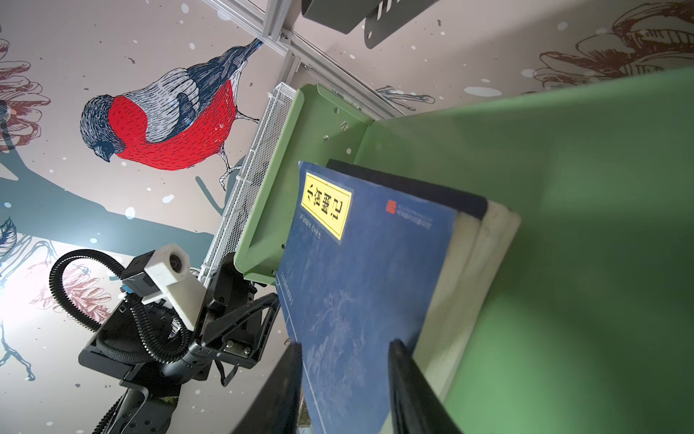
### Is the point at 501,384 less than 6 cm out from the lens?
No.

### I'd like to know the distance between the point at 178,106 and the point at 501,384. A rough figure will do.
About 65 cm.

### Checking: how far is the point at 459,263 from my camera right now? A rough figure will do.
About 9 cm.

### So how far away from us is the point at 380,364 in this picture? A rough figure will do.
About 11 cm.

